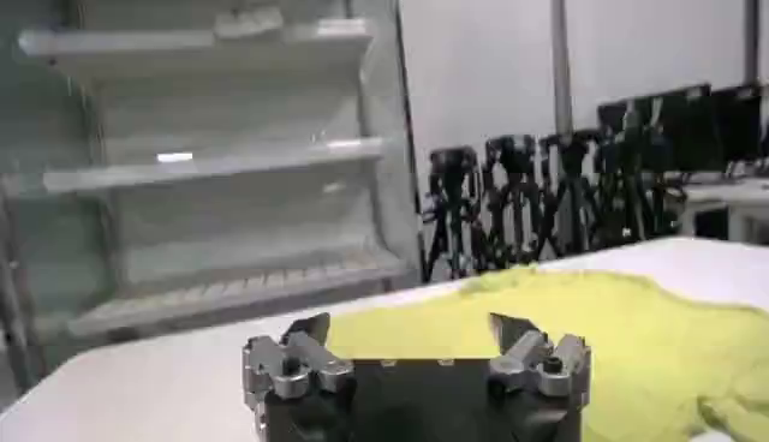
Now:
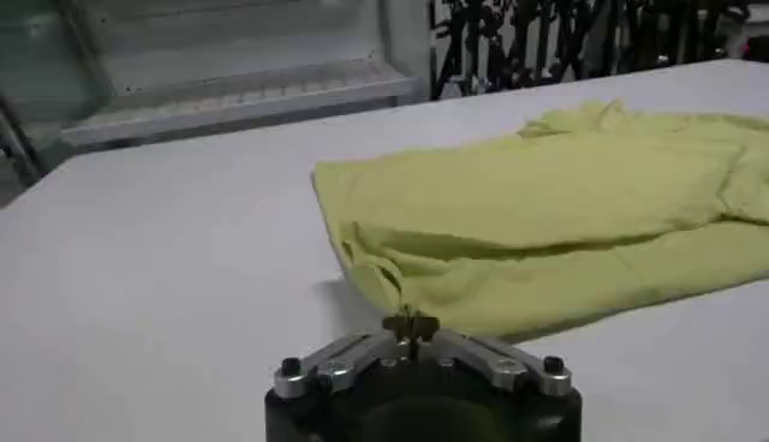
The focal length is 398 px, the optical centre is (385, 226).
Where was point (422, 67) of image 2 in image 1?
[412, 250]
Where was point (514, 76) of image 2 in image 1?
[498, 252]
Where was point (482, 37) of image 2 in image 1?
[464, 222]
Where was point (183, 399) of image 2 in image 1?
out of view
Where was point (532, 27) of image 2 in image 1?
[507, 211]
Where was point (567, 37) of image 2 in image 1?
[540, 218]
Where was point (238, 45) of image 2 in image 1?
[246, 236]
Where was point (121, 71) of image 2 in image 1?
[137, 262]
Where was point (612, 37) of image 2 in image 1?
[578, 216]
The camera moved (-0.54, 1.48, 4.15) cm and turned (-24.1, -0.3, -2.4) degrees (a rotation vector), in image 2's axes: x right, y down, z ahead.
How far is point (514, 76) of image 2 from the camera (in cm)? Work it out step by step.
Match in image 1: (498, 252)
Lens distortion: small
With the camera's turn undone = (498, 252) rotated by (24.1, 0.3, 2.4) degrees = (510, 84)
Shift in y = 84 - 76 = 8 px, too small to triangulate
Estimated depth ≈ 126.3 cm
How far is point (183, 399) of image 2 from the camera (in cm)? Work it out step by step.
Match in image 1: out of view, so can't triangulate
Estimated depth ≈ 21.6 cm
